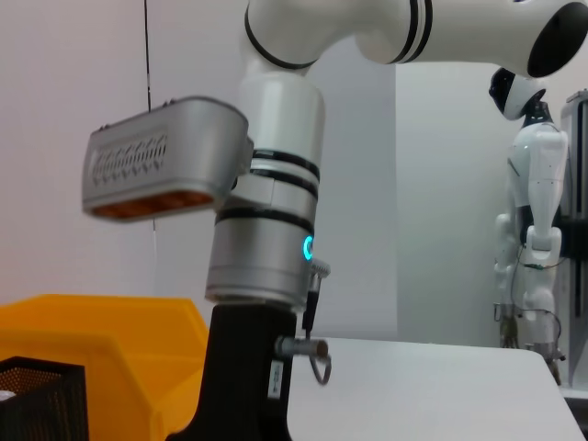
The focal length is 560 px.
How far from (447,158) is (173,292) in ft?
6.059

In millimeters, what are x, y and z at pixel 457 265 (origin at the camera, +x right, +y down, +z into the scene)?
(758, 194, 2518)

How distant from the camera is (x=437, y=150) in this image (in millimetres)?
2512

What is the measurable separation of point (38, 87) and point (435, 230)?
210.0 centimetres

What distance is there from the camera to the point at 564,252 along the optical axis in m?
1.914

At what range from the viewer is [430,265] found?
255.4 cm

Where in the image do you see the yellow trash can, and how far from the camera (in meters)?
(102, 334), 0.451 meters

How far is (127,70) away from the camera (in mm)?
867

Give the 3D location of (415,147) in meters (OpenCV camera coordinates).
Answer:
(0.578, -0.341, 2.537)

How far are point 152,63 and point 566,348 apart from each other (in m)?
1.731

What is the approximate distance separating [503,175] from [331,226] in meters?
1.807

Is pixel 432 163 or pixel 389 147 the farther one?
pixel 432 163

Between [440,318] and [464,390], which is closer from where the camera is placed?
[464,390]

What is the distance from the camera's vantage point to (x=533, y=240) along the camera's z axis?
1800 millimetres

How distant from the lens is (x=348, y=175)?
0.858 metres

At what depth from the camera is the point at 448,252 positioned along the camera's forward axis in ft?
8.284

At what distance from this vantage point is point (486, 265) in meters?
2.481

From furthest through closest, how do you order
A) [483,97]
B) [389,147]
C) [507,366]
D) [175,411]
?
1. [483,97]
2. [389,147]
3. [507,366]
4. [175,411]

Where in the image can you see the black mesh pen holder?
(39, 401)
